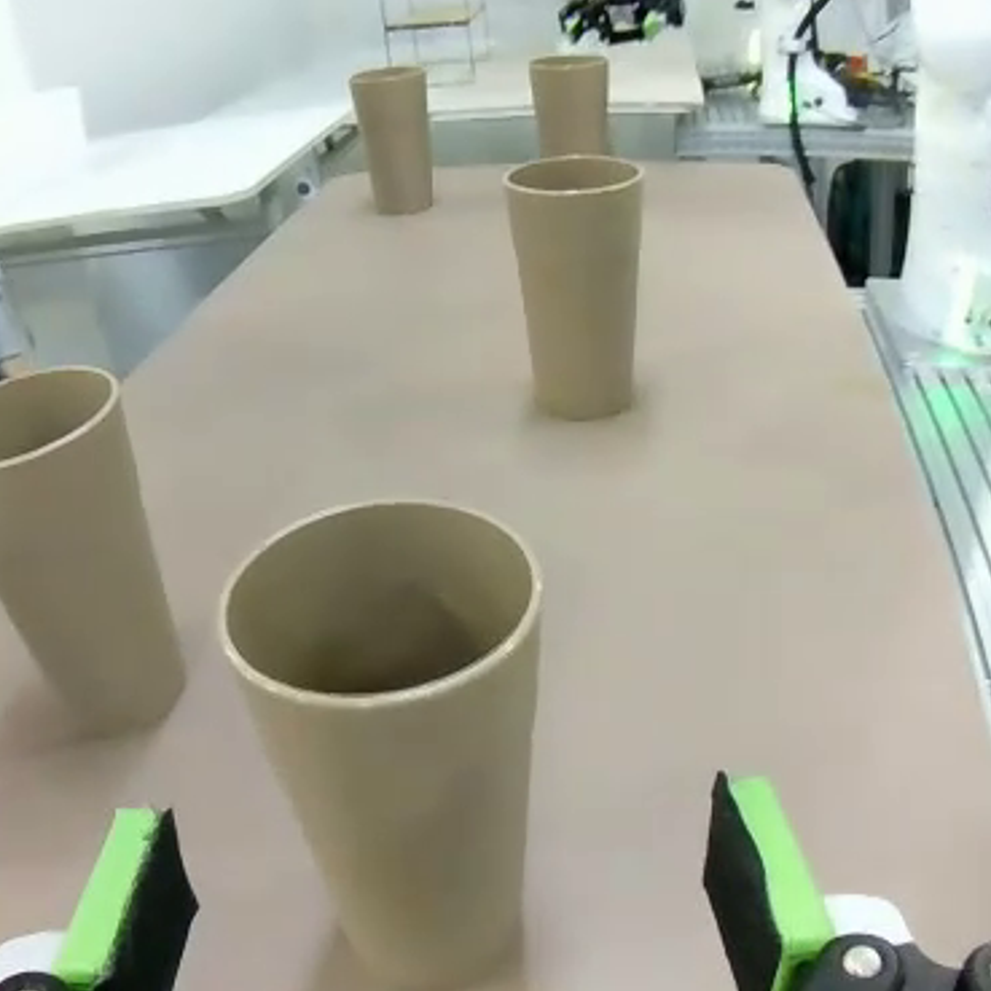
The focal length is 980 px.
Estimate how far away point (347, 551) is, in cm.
29.8
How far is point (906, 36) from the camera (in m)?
2.19
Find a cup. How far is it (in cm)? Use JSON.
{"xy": [388, 723], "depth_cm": 22.9}
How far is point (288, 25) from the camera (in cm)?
322.3
